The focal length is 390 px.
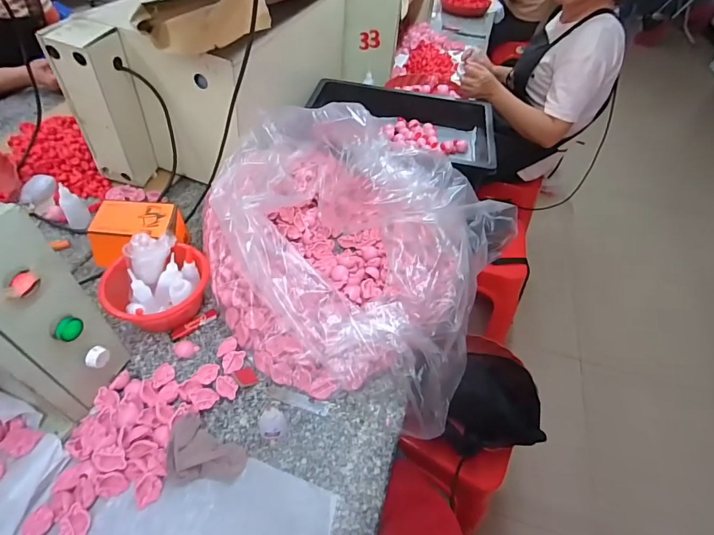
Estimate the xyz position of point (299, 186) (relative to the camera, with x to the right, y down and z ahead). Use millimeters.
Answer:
(-112, -157, 760)

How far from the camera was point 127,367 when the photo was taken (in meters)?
0.57

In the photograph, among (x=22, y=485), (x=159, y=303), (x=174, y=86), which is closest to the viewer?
(x=22, y=485)

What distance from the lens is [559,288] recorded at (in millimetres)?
1790

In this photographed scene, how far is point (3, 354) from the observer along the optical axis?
0.39 meters

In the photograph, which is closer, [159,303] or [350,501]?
[350,501]

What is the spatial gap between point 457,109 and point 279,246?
718 mm

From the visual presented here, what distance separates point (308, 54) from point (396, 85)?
0.920 ft

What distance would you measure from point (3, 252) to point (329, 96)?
85.1cm

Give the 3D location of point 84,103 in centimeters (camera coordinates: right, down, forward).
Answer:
(-47.8, -28.9, 69.0)

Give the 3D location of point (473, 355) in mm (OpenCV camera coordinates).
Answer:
(238, 180, 804)

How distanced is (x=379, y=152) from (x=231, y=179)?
0.25 meters

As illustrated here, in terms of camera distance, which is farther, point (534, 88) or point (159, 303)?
point (534, 88)

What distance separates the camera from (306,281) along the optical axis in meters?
0.59

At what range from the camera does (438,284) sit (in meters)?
0.66

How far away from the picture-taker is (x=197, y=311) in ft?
2.05

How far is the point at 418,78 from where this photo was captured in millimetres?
1234

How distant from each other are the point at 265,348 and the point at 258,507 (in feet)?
0.66

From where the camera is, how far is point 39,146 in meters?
0.83

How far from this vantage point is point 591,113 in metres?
1.13

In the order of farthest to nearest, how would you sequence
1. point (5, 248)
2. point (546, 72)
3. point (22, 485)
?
point (546, 72), point (22, 485), point (5, 248)

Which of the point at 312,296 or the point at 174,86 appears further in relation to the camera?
the point at 174,86

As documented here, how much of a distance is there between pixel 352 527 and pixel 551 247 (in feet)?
5.56
